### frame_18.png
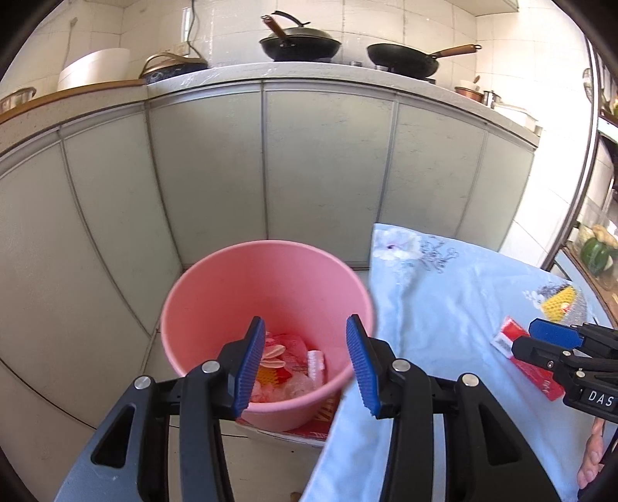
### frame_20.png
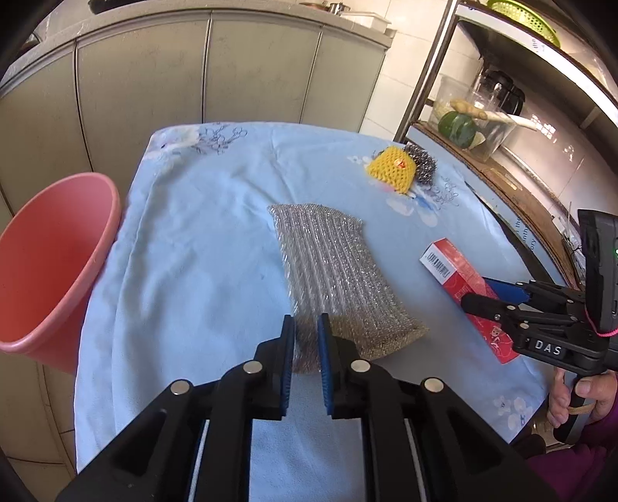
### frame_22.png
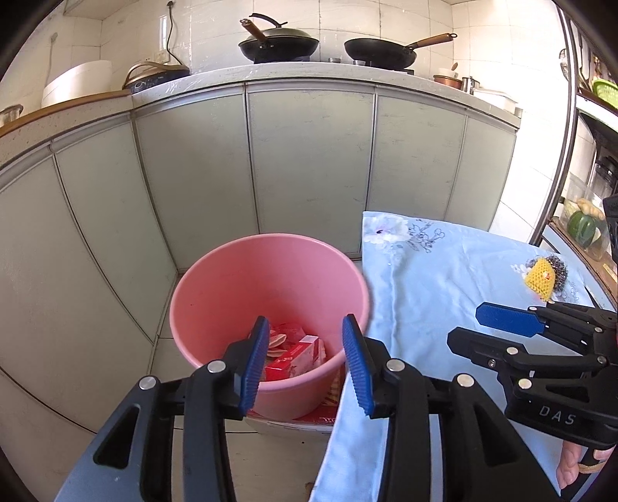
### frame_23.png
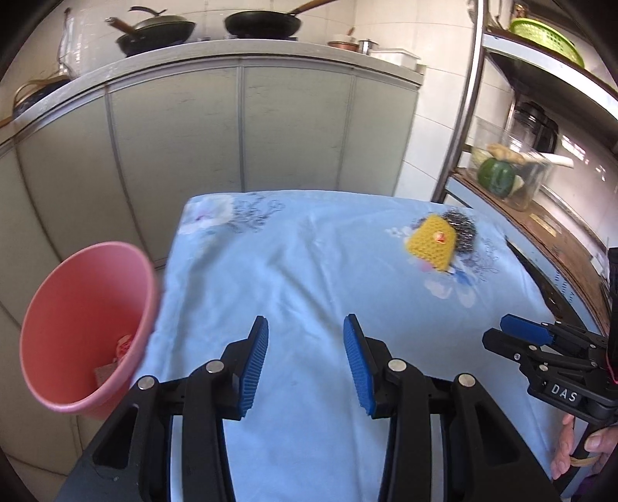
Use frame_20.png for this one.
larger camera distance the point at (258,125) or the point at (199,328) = point at (258,125)
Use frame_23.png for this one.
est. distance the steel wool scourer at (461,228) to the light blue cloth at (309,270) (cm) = 23.1
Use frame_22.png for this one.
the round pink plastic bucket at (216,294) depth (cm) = 32.0
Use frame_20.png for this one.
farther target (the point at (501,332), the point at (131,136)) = point at (131,136)
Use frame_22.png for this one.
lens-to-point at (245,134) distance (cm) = 62.6
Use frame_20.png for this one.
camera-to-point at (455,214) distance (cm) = 29.8
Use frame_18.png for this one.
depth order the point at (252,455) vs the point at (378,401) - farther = point at (252,455)
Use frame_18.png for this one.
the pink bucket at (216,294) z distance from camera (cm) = 30.7
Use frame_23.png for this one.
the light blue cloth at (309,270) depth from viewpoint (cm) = 24.7
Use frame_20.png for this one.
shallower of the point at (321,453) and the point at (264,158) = point at (321,453)
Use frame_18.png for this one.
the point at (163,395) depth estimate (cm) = 6.4
